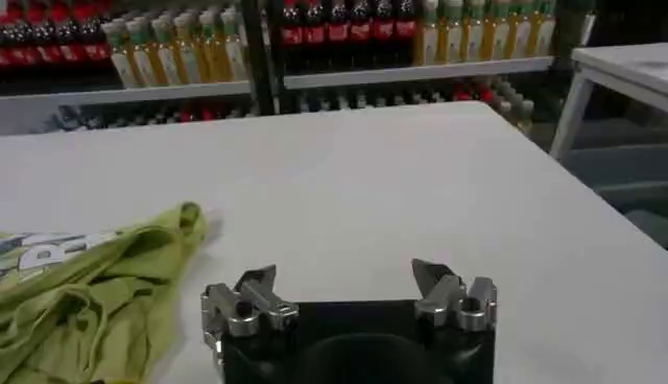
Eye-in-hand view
[INFO] lens-to-point at <644, 215> distance: 129.3 centimetres.
[INFO] the point at <114, 334> observed depth: 27.1 centimetres.
[INFO] the point at <154, 279> or the point at <68, 193> nearer camera: The point at <154, 279>.
